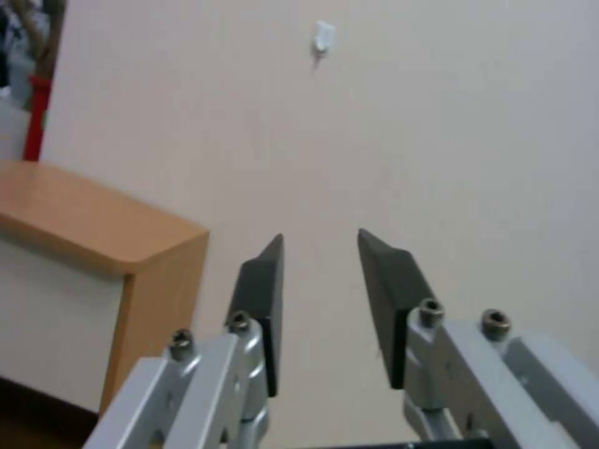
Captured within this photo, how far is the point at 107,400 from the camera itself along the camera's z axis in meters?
0.392

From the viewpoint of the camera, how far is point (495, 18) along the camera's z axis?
616 millimetres
